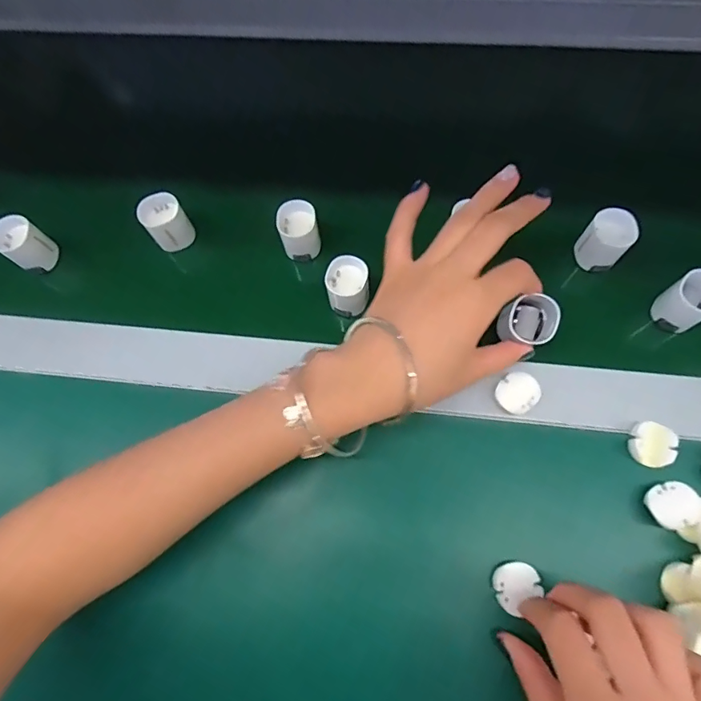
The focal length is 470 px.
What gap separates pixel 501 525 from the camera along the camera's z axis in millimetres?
300

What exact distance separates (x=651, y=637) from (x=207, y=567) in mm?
244

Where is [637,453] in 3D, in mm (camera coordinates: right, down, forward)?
(176, 63, 287)

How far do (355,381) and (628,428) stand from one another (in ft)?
0.604

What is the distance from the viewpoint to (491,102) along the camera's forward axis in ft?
2.283

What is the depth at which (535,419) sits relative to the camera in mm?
301

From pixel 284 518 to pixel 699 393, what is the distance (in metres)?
0.281

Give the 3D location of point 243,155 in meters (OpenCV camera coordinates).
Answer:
(-0.126, -0.229, 0.551)

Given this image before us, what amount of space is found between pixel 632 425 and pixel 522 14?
468 millimetres

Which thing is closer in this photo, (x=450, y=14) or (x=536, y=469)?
(x=536, y=469)

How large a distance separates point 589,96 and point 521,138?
406 millimetres

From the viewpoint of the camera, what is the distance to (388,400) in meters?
0.241

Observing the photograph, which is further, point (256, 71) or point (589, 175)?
point (589, 175)

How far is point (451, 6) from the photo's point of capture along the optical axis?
0.495m

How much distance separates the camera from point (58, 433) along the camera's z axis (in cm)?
32.8

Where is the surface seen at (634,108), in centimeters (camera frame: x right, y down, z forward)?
(58.4, -49.6, 96.1)

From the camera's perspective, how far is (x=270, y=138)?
56.9 cm

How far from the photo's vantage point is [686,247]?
631 millimetres

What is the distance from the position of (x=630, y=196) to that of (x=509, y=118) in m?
0.211

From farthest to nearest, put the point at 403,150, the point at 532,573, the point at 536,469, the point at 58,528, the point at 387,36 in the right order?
the point at 403,150 → the point at 387,36 → the point at 536,469 → the point at 532,573 → the point at 58,528

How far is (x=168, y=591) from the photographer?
0.950 ft

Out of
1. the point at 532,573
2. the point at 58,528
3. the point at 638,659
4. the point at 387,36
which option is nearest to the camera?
the point at 638,659

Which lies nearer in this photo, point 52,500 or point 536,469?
point 52,500
